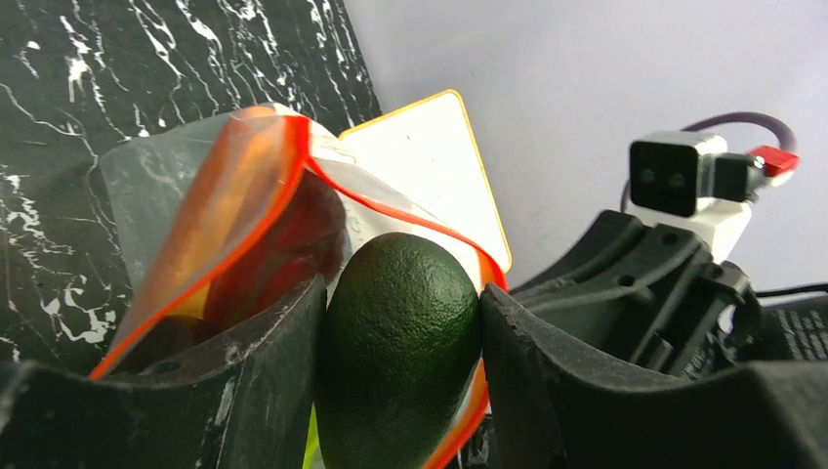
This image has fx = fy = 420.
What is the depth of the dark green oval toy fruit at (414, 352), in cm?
12.9
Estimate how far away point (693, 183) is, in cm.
21.9
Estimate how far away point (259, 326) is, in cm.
9.9
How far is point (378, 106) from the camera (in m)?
0.701
